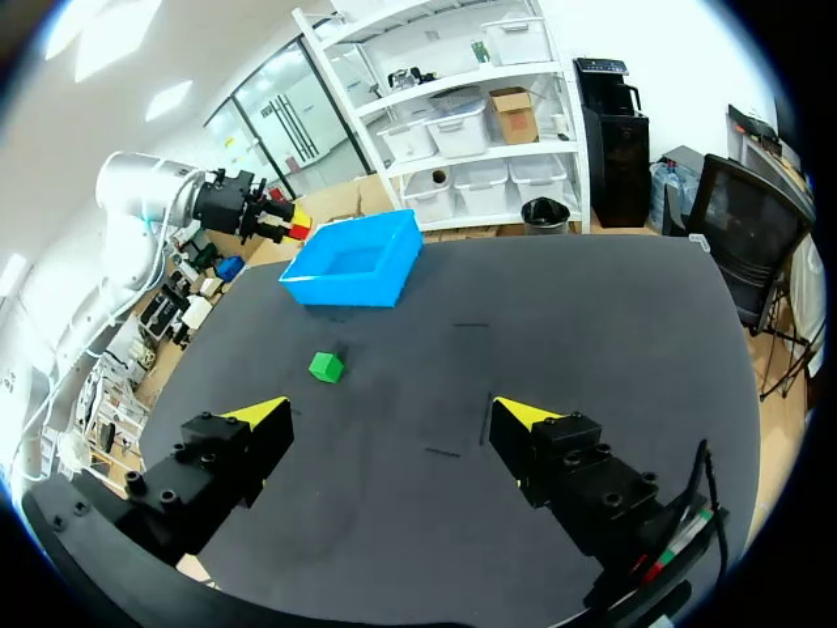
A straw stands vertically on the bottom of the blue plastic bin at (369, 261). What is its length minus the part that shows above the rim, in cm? 6.8
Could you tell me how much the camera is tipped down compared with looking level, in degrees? 45
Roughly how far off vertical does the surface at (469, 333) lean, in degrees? 90
